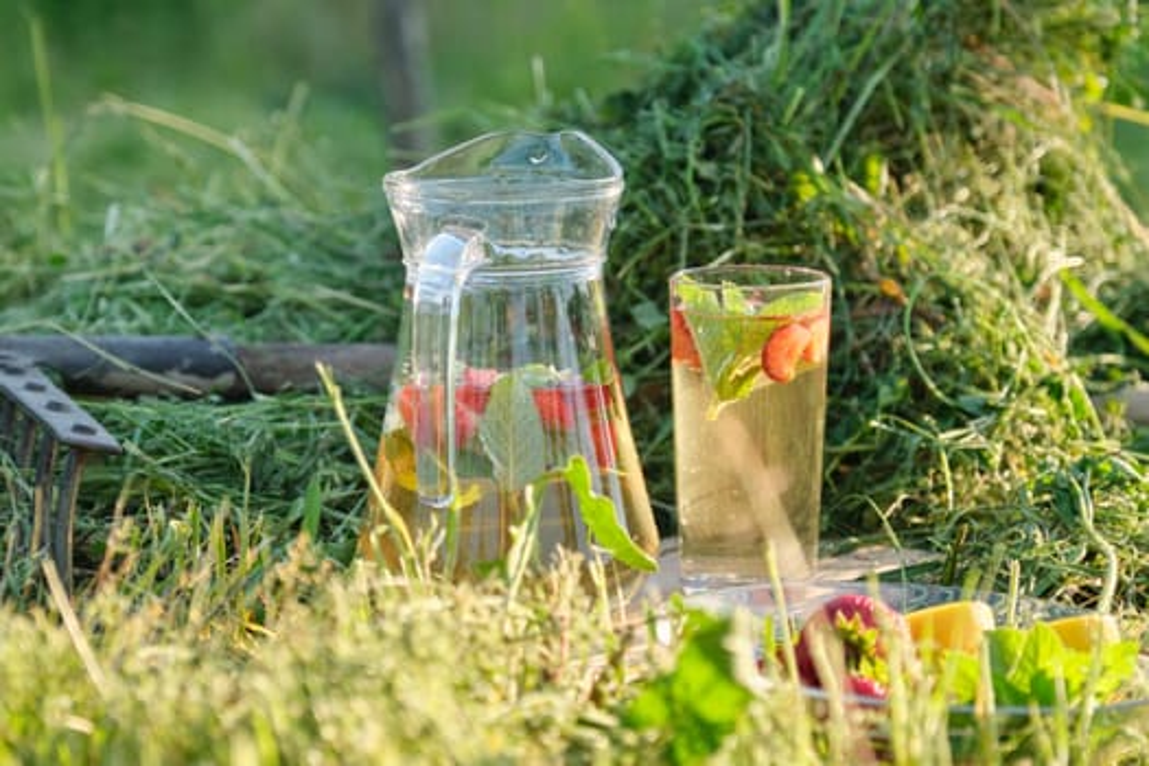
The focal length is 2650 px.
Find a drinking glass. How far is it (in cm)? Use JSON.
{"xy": [749, 419], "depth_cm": 132.2}
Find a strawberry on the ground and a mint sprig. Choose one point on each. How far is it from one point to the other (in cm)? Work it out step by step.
Strawberry on the ground: at (850, 642), depth ~ 114.5 cm
Mint sprig: at (736, 333), depth ~ 129.8 cm
Difference in the image plane ~ 14.2 cm
Depth difference = 129.8 - 114.5 = 15.3 cm
Total distance = sqrt(difference in the image plane**2 + depth difference**2) = sqrt(14.2**2 + 15.3**2) = 20.9 cm
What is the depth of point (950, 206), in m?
1.672
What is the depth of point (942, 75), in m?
1.727
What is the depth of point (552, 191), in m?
1.255
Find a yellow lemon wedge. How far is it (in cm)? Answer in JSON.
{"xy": [950, 627], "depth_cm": 117.4}
